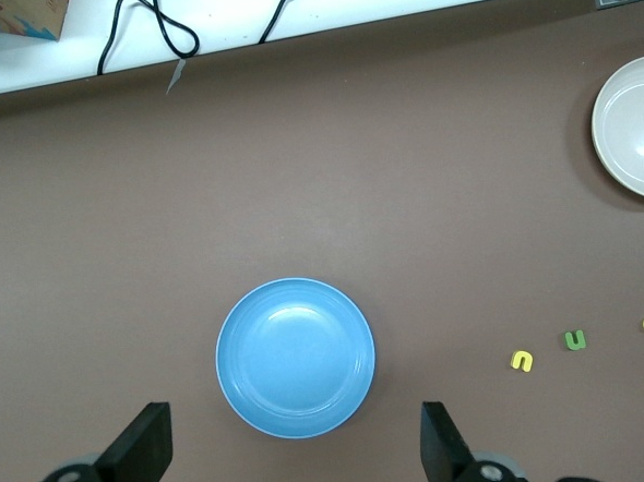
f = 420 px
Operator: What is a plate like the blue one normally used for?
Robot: serving food
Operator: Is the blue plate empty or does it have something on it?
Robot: empty
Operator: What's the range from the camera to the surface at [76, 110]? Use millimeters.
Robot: 585 millimeters
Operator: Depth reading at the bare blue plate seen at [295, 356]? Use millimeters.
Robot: 537 millimeters
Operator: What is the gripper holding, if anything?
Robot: nothing
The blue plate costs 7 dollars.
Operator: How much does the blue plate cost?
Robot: 7 dollars
